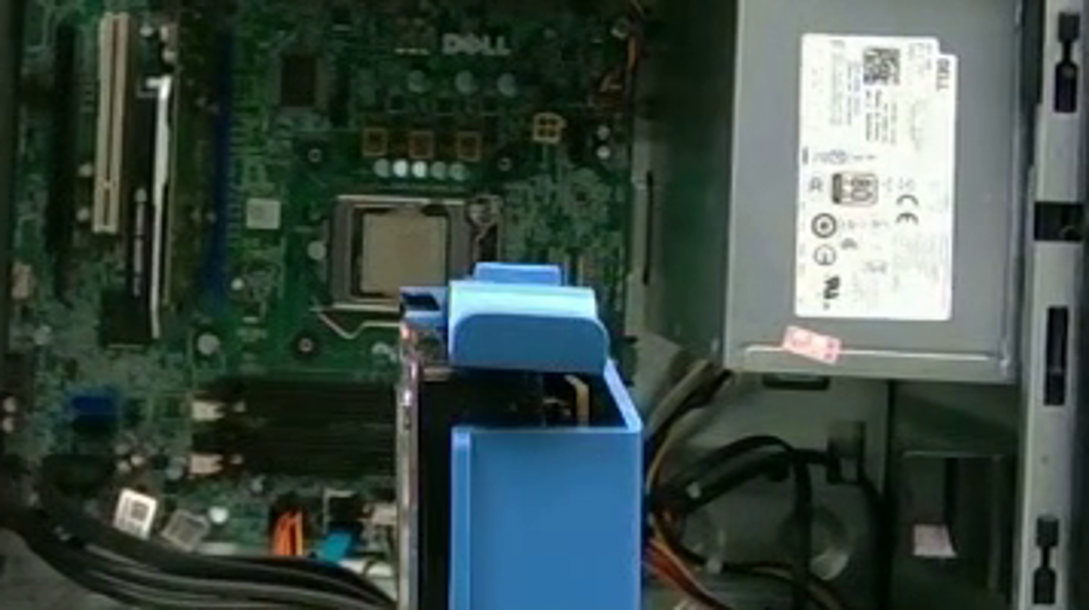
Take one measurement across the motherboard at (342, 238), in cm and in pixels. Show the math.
Actual size ≈ 24.4 cm
Edges: (12, 220), (627, 255)
Size in pixels = √((627 − 12)² + (255 − 220)²) = 616 px
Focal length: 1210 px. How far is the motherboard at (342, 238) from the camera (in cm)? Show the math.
Depth = focal length × actual size / size in pixels = 1210 × 24.4 / 616 = 47.9 cm
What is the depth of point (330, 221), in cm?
47.4
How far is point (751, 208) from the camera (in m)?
0.331
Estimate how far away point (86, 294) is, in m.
0.478
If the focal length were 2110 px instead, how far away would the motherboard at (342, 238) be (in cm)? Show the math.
Depth = focal length × actual size / size in pixels = 2110 × 24.4 / 616 = 83.6 cm
